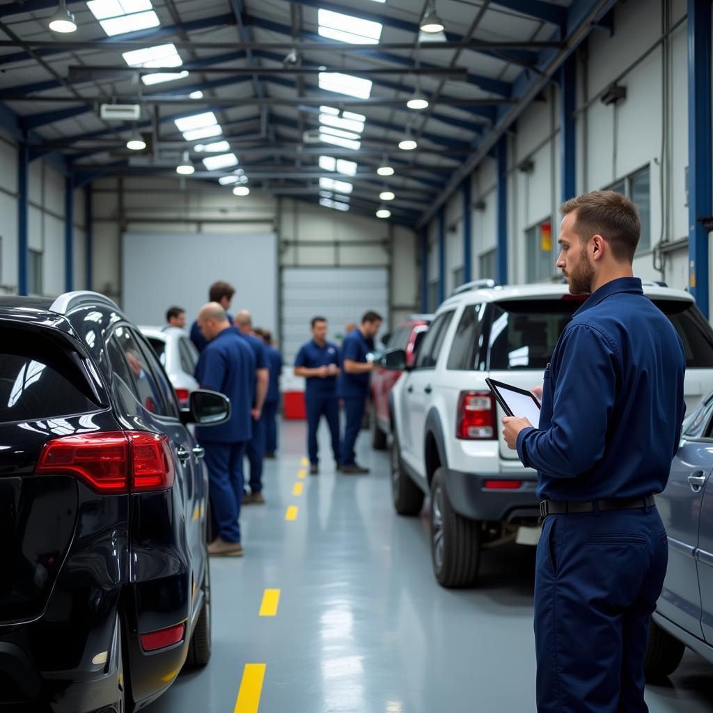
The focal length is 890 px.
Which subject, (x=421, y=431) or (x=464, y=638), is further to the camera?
(x=421, y=431)

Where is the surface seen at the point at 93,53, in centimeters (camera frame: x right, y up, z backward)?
(-485, 558, -1645)

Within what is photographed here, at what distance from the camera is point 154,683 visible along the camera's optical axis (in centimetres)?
269

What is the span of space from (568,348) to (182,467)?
5.72 feet

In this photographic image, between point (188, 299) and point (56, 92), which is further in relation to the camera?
point (188, 299)

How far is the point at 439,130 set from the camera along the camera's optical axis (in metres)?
20.7

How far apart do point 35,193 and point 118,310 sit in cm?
2135

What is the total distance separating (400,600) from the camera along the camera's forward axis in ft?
19.0

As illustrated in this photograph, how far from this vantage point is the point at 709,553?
3408mm

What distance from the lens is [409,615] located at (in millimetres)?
5441

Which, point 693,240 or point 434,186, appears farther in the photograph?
point 434,186

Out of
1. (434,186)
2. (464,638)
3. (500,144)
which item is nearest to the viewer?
(464,638)

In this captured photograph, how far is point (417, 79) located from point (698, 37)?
694cm

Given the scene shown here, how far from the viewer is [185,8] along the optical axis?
50.0ft

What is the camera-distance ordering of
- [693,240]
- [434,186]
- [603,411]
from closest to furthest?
1. [603,411]
2. [693,240]
3. [434,186]

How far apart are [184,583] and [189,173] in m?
19.1

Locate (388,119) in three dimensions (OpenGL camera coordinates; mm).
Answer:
(723, 5411, -20359)

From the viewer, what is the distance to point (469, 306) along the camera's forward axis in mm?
5926

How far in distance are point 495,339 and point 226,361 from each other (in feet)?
7.68

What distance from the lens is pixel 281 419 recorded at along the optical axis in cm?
2406

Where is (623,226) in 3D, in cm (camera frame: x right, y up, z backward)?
(74, 36, -246)

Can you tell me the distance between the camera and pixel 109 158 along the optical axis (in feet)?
83.3

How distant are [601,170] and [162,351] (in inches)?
295
